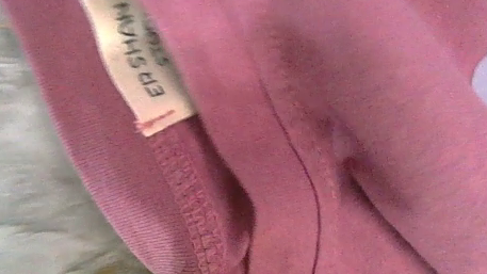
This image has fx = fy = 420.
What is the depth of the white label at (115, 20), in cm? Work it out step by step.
True size ~ 1.1 cm
Opposite edges: (93, 33), (139, 7)
Size in pixels = sqrt((139 - 93)**2 + (33 - 7)**2) = 53 px
Distance = focal length * true size / size in pixels = 420 * 1.1 / 53 = 8.7 cm
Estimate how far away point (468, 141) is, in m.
0.095
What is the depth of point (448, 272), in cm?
10.9
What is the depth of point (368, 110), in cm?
9.6
